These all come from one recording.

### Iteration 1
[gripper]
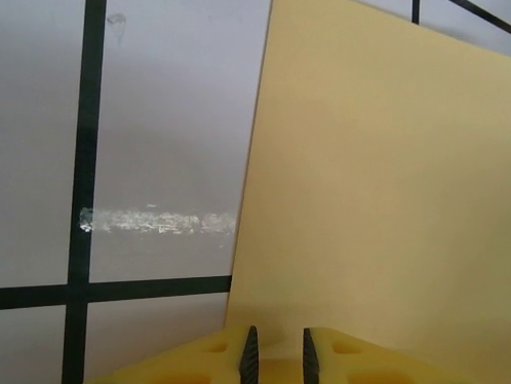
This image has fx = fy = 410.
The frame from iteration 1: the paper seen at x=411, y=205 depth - 13cm.

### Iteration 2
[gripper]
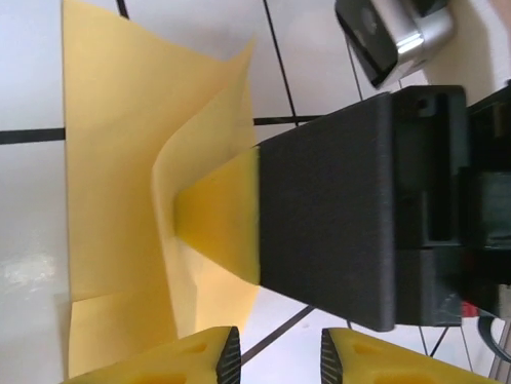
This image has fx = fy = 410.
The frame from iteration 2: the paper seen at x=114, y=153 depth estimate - 14cm.
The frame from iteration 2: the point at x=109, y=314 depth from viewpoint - 13cm.

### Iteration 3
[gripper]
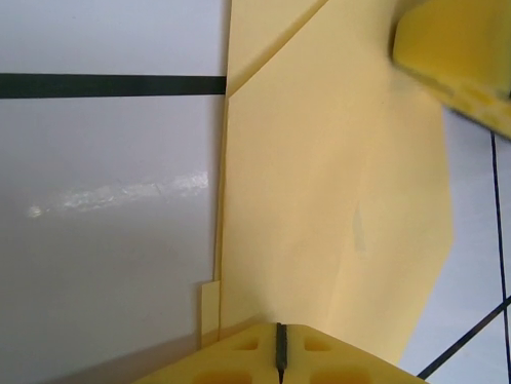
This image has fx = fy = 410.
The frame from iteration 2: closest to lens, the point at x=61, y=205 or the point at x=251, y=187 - The point at x=251, y=187.
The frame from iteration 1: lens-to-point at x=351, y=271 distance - 12cm.
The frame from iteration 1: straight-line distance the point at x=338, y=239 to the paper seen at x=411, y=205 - 3cm.
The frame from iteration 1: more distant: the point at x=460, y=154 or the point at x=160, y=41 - The point at x=460, y=154.
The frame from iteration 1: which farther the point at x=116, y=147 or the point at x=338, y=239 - The point at x=338, y=239.
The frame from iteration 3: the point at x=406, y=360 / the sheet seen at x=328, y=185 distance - 7cm.
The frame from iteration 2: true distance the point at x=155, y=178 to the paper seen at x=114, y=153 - 2cm.
